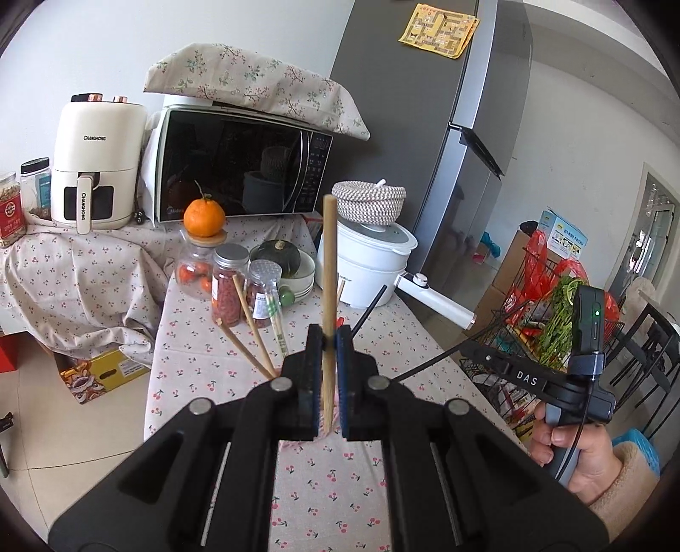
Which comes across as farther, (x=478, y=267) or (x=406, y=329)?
(x=478, y=267)

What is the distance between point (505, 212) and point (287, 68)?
2.678 m

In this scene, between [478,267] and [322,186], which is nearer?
[322,186]

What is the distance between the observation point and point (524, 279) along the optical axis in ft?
1.667

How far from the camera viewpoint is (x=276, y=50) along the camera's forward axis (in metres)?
0.670

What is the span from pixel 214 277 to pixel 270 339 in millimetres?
151

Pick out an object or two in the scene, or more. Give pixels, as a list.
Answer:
- wooden chopstick (328, 271)

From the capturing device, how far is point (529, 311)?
47.1cm

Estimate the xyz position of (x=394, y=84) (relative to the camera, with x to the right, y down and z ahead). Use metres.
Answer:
(0.213, -0.591, 0.677)

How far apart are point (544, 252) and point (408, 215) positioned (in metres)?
0.412

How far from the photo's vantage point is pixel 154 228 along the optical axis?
19.80 inches

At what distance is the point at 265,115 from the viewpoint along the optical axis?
51.0 cm

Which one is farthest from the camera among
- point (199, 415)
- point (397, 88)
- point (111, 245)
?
point (397, 88)

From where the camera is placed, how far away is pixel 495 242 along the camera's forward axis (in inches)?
92.93

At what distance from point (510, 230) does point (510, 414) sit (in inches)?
96.35

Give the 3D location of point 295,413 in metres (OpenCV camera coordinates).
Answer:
(-0.010, 0.044, 0.070)

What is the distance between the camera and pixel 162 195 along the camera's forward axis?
44.3 cm

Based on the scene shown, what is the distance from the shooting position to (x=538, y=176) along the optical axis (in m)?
1.951
